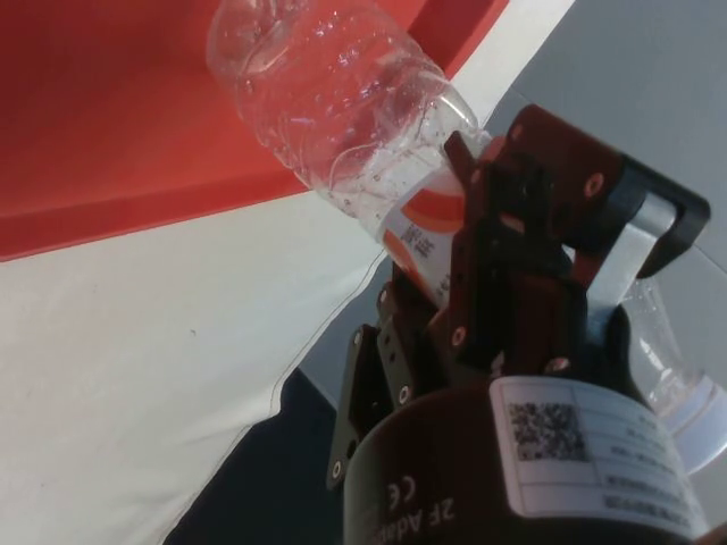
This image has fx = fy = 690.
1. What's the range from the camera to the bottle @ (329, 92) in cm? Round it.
24 centimeters.
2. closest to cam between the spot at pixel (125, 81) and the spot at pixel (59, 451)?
The spot at pixel (125, 81).
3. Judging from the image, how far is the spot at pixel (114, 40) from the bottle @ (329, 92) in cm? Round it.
8 centimeters.
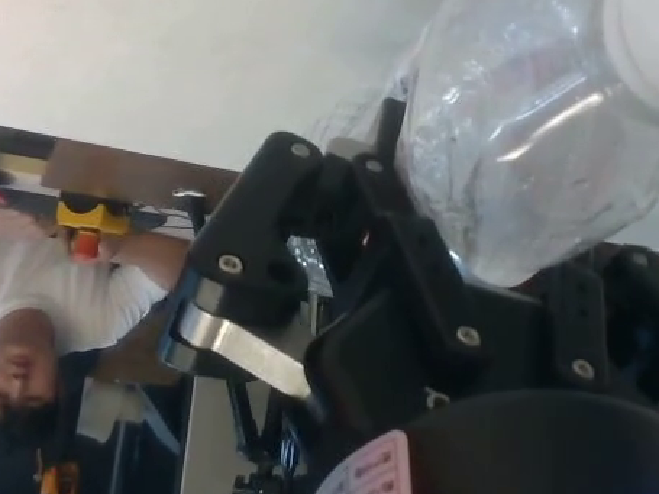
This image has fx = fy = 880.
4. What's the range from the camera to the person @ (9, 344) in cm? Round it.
183 centimeters.
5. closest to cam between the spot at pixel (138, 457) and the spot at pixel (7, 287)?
The spot at pixel (7, 287).
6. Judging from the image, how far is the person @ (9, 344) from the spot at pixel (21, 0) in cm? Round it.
157 centimeters.
